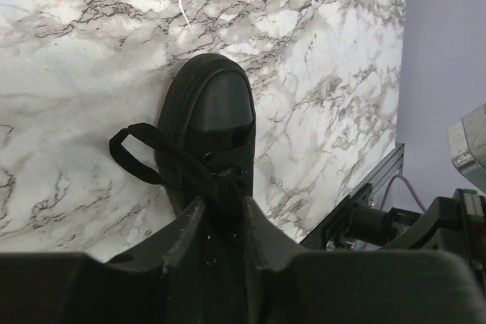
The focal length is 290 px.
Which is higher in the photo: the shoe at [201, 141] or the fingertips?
The shoe at [201, 141]

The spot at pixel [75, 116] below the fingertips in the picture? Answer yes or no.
No

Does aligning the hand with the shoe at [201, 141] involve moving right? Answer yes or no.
No

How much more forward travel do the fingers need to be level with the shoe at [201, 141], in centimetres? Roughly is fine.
6 centimetres

